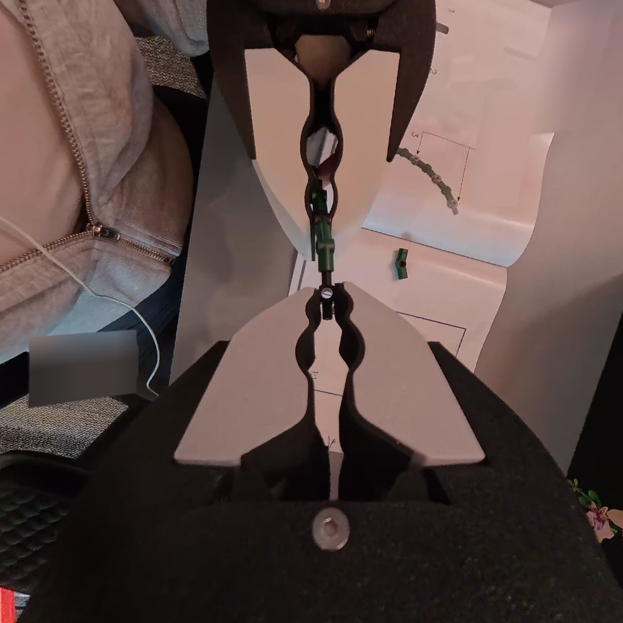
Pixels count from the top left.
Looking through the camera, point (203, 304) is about 26 cm away.
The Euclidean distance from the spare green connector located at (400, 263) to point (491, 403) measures 19 cm.
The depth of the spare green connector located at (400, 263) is 25 cm.
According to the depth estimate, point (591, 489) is 26 cm from the camera.
